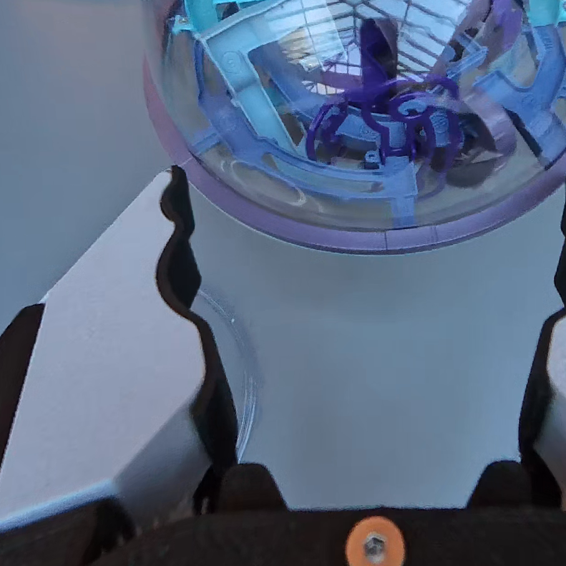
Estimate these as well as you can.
Of the surface at (x=127, y=43) and the surface at (x=311, y=522), which lies nearer to the camera?
A: the surface at (x=127, y=43)
B: the surface at (x=311, y=522)
B
Ranking the surface at (x=508, y=560) and the surface at (x=206, y=112) by distance from the camera, which comes out farther?
A: the surface at (x=206, y=112)
B: the surface at (x=508, y=560)
A
Could you work out the distance between the surface at (x=311, y=522) and the surface at (x=206, y=112)?
A: 2.4 in
B: 1.4 in
C: 4.2 in
D: 0.8 in
C
Depth to the surface at (x=102, y=417), please.
A: 1.6 in
B: 3.0 in
B
